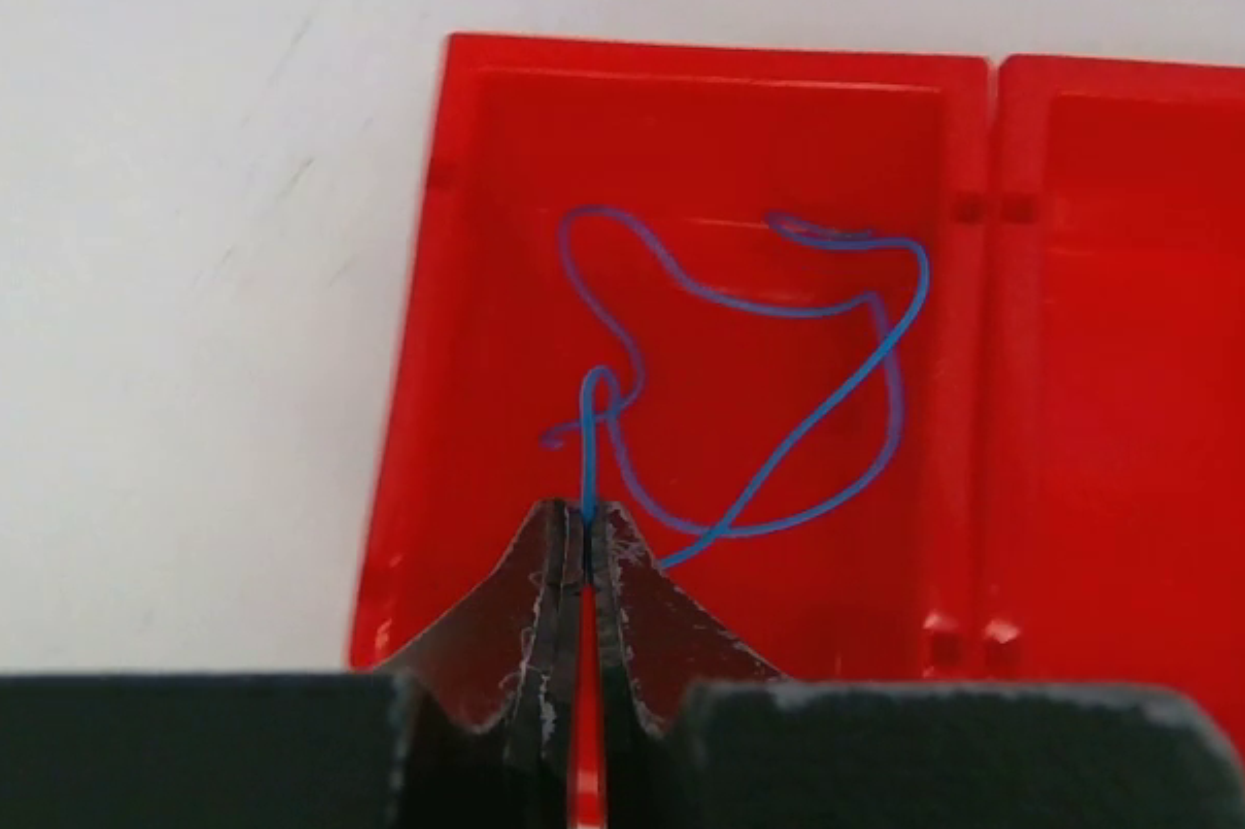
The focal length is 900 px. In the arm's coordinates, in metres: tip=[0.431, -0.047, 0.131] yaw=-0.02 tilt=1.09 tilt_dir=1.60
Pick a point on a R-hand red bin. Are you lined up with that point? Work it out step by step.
R-hand red bin: pixel (1155, 514)
Spot straight below the gripper: (632, 556)
Error right in the image ≈ 0.143 m
Error up in the image ≈ 0.011 m
Image right, in the arm's axes = (cos(yaw), sin(yaw)) = (cos(-0.02), sin(-0.02)) = (1.000, -0.020)
Image up, in the arm's axes = (-sin(yaw), cos(yaw)) = (0.020, 1.000)
Move = error right × image right + error up × image up = 0.143 × (1.000, -0.020) + 0.011 × (0.020, 1.000) = (0.143, 0.008) m
Goal = tip + move = (0.431, -0.047) + (0.143, 0.008) = (0.574, -0.039) m
Distance to move = √(0.143² + 0.008²) = 0.143 m
Lined up (within 0.02 m)? 0.143 ≥ 0.02, so no
